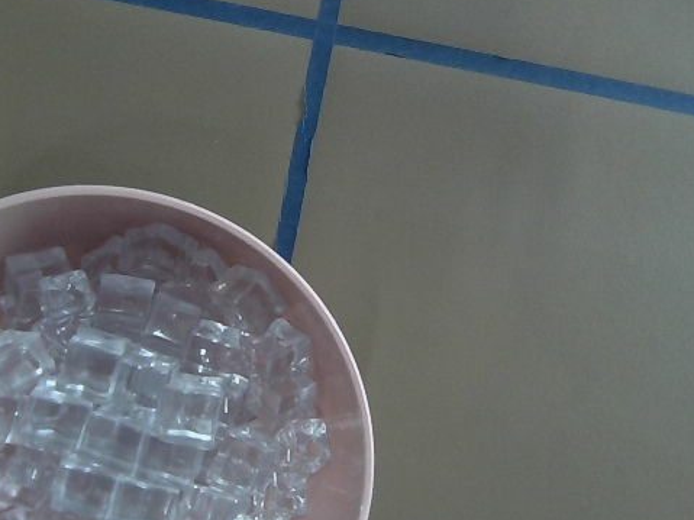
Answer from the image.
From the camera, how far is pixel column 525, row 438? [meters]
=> 0.349
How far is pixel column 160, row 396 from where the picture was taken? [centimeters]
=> 27.5
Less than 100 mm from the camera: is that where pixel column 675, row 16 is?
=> no
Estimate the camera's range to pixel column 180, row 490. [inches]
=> 11.2
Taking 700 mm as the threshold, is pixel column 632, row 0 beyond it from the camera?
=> no
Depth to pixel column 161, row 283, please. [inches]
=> 11.4
